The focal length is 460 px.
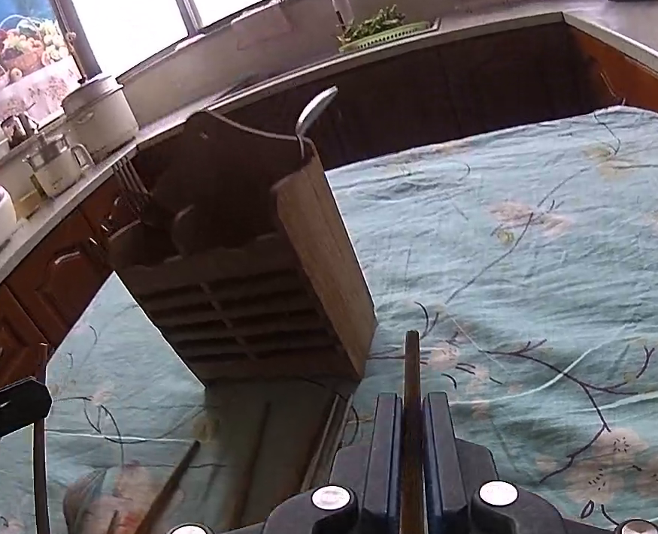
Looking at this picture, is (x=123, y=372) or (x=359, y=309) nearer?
(x=359, y=309)

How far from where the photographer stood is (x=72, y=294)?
47.43 inches

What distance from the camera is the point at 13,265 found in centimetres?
102.8

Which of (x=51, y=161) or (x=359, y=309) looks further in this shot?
(x=51, y=161)

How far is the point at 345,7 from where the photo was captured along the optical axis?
4.881 feet

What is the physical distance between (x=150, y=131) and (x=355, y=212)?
1.47 metres

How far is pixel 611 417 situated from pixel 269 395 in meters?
0.23

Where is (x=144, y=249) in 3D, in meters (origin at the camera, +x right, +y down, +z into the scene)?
(-0.134, -0.013, 0.315)

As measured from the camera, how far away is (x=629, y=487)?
0.17 m

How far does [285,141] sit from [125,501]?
0.28m

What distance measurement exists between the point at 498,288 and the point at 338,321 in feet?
0.40

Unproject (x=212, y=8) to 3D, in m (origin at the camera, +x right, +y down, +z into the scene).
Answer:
(-0.592, -1.207, 1.897)

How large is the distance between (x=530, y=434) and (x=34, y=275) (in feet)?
4.18

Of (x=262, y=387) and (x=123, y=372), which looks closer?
(x=262, y=387)

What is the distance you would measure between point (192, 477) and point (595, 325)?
0.938 ft

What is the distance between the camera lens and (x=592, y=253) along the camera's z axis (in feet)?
0.99

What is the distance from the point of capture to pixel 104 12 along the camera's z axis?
6.456 feet

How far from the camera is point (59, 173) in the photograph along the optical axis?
141.8 centimetres

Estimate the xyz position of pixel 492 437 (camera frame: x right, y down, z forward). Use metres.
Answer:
(0.086, 0.092, 0.225)

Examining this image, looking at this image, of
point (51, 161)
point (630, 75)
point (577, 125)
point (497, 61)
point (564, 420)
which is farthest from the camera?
point (51, 161)

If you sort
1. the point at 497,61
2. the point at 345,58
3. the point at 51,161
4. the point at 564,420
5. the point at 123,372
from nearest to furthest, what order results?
the point at 564,420 < the point at 123,372 < the point at 497,61 < the point at 345,58 < the point at 51,161

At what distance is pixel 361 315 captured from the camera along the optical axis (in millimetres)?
318

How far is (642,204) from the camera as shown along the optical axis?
1.060 feet
